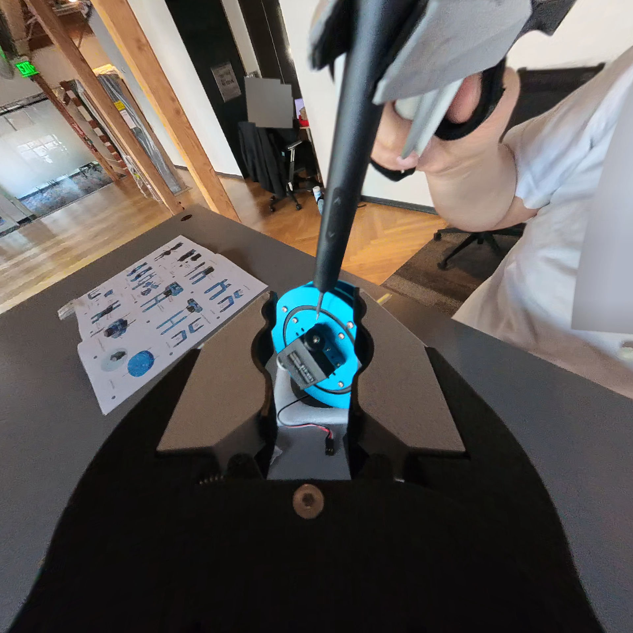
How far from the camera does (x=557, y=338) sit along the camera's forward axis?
266 millimetres

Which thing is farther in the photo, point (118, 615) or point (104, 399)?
point (104, 399)

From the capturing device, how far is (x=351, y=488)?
0.170ft

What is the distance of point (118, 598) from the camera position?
0.130 feet

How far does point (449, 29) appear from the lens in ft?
0.245

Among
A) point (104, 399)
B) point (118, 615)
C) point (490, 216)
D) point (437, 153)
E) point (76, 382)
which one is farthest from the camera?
point (76, 382)

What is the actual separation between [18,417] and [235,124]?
547.3 cm

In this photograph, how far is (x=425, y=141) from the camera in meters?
0.124

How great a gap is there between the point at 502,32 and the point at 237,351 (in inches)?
5.22

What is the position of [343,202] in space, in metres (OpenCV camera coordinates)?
(0.012, -0.051, 0.118)

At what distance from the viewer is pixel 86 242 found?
16.060 feet

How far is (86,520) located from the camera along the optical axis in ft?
0.168

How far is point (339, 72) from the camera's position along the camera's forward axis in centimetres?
10.8

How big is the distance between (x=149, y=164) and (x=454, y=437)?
17.123 feet

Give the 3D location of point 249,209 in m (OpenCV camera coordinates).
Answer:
(-0.999, -1.591, 3.937)

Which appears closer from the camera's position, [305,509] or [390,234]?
[305,509]

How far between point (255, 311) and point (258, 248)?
46.5 cm

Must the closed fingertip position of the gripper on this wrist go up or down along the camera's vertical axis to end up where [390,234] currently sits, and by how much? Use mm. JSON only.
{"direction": "up", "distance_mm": 771}

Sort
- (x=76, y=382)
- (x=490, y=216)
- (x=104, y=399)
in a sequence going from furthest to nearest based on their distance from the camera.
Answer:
(x=76, y=382) → (x=104, y=399) → (x=490, y=216)

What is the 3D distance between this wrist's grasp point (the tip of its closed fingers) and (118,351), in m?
0.416

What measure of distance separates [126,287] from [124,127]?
454.2cm

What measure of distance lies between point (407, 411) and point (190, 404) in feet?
0.195

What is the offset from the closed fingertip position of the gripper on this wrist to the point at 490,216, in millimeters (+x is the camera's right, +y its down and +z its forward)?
(208, -105, 163)

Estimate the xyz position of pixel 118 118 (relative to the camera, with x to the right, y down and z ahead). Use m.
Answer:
(-2.661, -2.665, 3.570)

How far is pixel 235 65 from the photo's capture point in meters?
4.192

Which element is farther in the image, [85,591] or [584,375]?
[584,375]

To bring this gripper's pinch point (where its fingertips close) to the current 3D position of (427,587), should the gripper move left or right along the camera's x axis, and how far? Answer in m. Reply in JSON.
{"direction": "right", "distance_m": 0.017}
